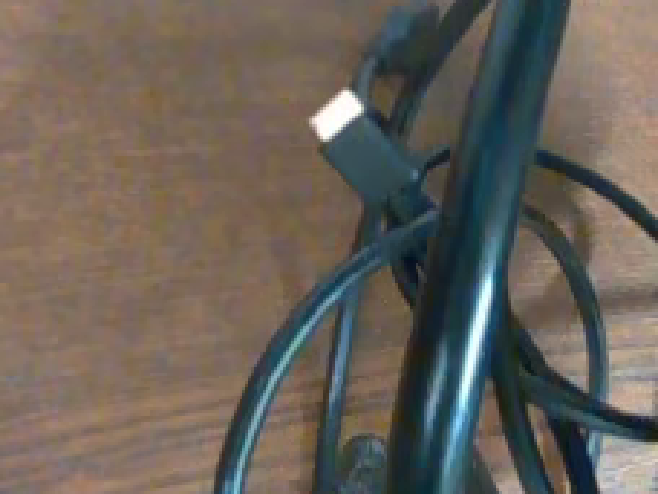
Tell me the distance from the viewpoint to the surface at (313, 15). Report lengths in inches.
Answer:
11.8 inches.
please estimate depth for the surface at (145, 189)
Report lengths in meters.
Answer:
0.270 meters.
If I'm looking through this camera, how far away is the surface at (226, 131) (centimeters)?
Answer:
28.1 centimeters.
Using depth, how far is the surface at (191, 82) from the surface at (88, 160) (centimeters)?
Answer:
3.8 centimeters.
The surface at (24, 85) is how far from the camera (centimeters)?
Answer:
26.8 centimeters.
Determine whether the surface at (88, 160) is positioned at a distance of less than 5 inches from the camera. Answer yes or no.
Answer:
No.
